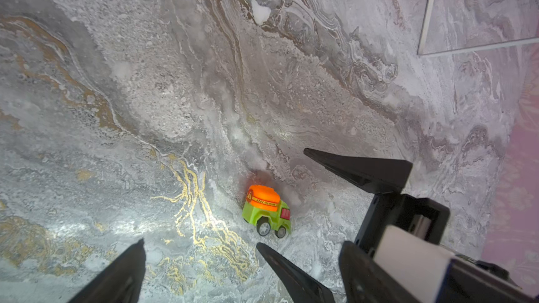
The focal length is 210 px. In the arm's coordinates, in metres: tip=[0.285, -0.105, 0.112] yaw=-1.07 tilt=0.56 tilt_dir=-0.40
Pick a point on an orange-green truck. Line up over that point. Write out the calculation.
Orange-green truck: at (266, 212)
Spot straight below the gripper: (191, 179)
Error right in the image: about 0.062 m
Error up in the image: about -0.032 m
Image right, in the arm's axes = (cos(yaw), sin(yaw)) = (cos(-1.07), sin(-1.07)) = (0.480, -0.877)
Image up, in the arm's axes = (-sin(yaw), cos(yaw)) = (0.877, 0.480)
Move = error right * image right + error up * image up = 0.062 * (0.480, -0.877) + (-0.032) * (0.877, 0.480) = (0.002, -0.070) m
Goal = tip + move = (0.285, -0.105) + (0.002, -0.070) = (0.287, -0.175) m
Distance to move = sqrt(0.002^2 + (-0.070)^2) = 0.070 m
Lined up already (within 0.02 m)? 0.070 >= 0.02, so no
